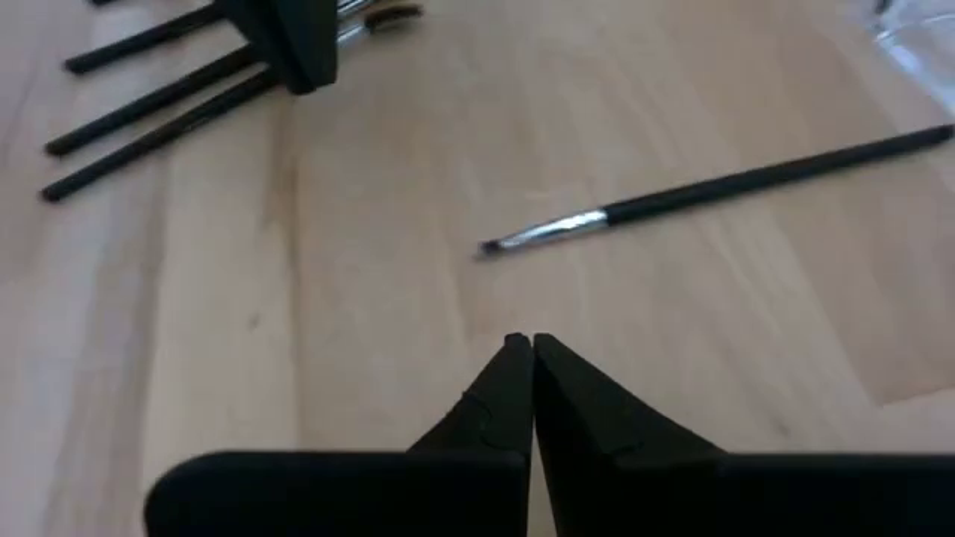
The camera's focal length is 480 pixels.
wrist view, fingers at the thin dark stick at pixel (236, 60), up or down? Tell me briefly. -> Up.
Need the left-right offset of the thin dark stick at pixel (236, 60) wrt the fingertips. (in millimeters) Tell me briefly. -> Just about 110 millimeters left.
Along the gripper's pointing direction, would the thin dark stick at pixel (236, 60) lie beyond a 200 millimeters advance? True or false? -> false
